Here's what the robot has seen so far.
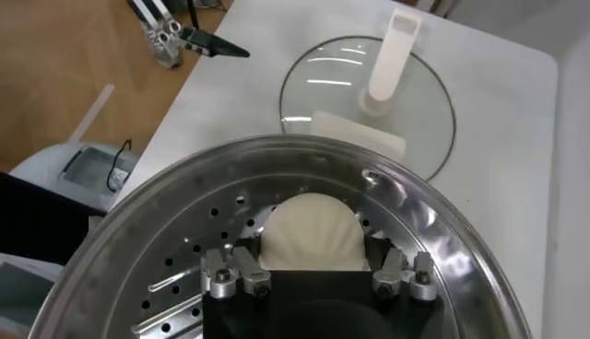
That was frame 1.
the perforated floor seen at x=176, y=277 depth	249 mm
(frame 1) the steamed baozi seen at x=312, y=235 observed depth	231 mm
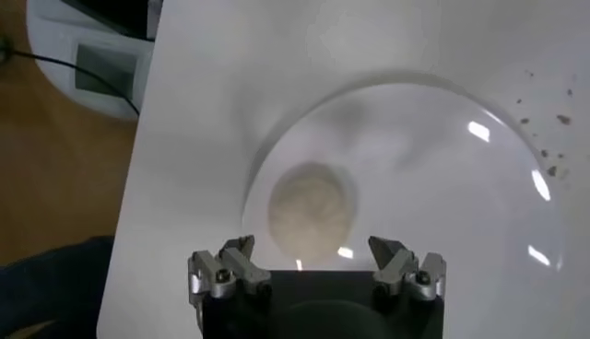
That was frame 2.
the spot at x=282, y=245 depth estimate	293 mm
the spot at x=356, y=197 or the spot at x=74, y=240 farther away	The spot at x=74, y=240
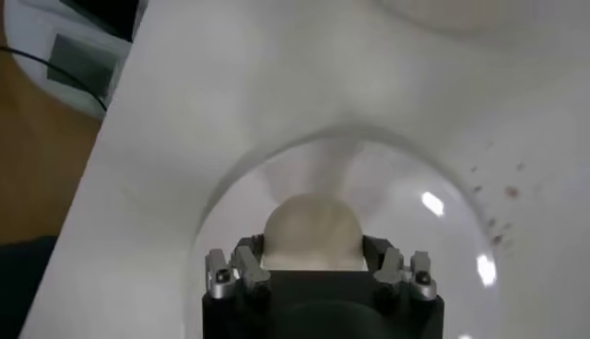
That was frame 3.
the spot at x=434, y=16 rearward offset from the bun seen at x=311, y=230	110 mm
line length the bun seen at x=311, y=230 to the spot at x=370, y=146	117 mm
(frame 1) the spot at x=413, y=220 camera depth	240 mm
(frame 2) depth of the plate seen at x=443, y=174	316 mm
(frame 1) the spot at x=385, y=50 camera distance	422 mm
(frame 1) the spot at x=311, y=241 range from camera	231 mm
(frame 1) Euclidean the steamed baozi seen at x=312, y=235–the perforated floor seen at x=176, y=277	119 mm
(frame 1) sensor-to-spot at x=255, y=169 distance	256 mm
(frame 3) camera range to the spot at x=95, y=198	307 mm
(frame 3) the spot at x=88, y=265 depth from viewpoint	303 mm
